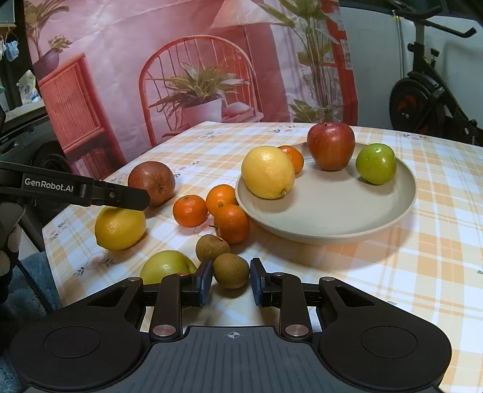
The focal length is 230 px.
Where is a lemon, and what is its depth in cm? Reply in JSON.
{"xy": [267, 172], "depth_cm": 21.6}
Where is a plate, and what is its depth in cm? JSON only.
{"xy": [347, 223], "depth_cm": 18.3}
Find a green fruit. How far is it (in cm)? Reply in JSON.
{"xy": [376, 163], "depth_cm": 19.3}
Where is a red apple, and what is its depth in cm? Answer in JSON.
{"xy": [330, 147], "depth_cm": 22.4}
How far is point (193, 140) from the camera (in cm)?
53.6
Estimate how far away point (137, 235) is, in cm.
23.2
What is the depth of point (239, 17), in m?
0.565
